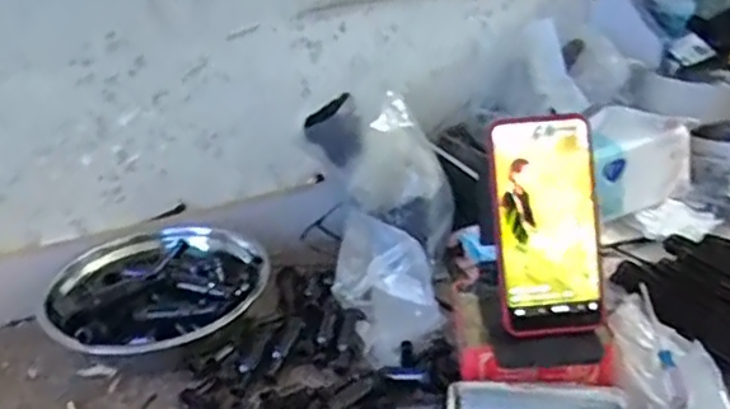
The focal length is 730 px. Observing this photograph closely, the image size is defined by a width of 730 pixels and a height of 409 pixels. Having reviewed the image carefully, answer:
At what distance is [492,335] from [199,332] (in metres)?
0.244

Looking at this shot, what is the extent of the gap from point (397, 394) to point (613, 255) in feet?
0.990

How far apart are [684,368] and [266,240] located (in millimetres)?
469

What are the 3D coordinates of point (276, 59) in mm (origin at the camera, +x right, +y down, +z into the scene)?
(-96, -158, 791)

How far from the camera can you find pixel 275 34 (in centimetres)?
76.9

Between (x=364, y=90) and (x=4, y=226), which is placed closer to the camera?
(x=4, y=226)

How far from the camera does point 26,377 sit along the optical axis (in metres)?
0.646

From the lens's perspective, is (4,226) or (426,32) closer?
(4,226)

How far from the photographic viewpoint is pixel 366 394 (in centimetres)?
56.2

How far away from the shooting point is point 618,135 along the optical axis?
0.747m

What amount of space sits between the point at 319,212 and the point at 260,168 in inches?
3.49

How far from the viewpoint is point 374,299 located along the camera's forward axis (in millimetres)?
674

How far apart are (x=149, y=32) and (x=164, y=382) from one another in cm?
34.8

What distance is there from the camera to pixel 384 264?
69.4 centimetres

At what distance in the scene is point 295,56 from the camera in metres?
0.801

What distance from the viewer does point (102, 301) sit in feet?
1.977

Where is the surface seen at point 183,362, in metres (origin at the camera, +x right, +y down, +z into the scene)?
(-0.157, 0.137, 0.634)

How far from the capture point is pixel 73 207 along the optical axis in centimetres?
76.5

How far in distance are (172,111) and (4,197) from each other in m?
0.187

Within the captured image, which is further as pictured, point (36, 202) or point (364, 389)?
point (36, 202)

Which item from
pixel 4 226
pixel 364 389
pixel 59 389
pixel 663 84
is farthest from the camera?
pixel 663 84

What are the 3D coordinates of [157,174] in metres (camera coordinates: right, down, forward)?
(-0.225, -0.032, 0.789)

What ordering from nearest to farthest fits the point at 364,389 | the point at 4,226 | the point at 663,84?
the point at 364,389, the point at 4,226, the point at 663,84
